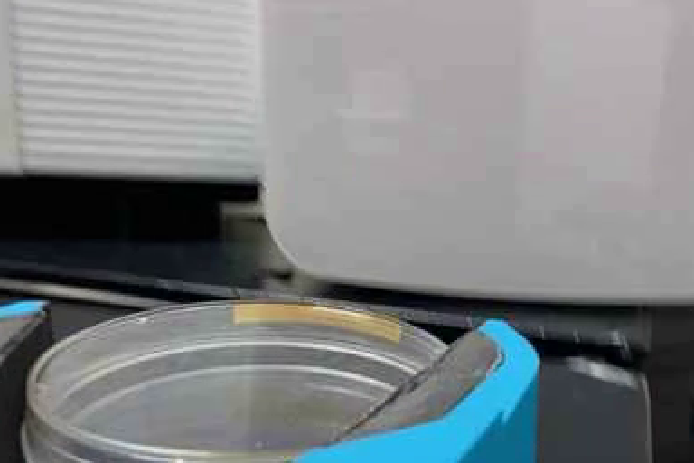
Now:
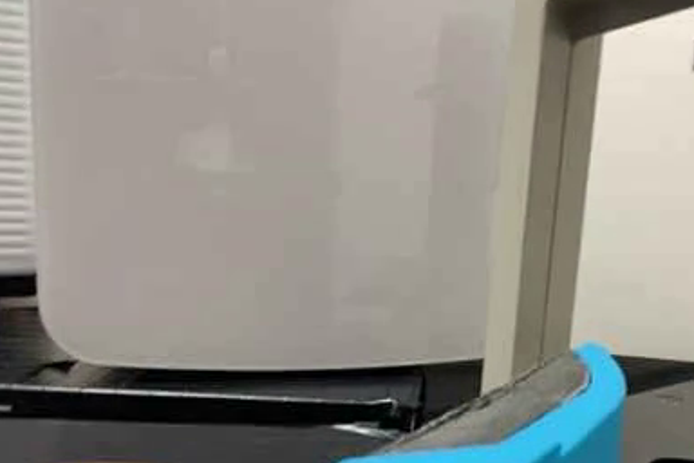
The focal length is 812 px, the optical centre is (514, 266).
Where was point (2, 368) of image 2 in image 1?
[228, 271]
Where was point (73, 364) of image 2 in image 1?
[294, 276]
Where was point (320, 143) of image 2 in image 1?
[556, 41]
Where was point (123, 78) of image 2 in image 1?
out of view
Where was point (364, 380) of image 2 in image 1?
[587, 312]
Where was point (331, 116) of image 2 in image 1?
[570, 9]
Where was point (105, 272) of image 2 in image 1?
[328, 179]
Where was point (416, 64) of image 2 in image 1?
out of view
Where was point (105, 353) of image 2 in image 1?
[325, 265]
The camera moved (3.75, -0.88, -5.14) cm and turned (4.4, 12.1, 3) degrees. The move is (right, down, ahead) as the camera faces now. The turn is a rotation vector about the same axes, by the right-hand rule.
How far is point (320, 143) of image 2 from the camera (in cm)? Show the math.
Match in image 1: (556, 41)
Lens distortion: small
With the camera's turn undone = (556, 41) rotated by (-4.4, -12.1, -3) degrees = (374, 107)
Shift in x = 374 - 320 = 54 px
Pixels from centre = 374 - 514 = -140 px
Depth = (focal length · move right - pixels from centre · move ahead) / shift = (812 · 3.75 - (-140) · (-5.14)) / 54 = (3045 - 719.6) / 54 = 2325.4 / 54 = 43.1 cm
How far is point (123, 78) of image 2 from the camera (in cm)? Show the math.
Match in image 1: out of view, so can't triangulate
Estimated depth ≈ 41.0 cm
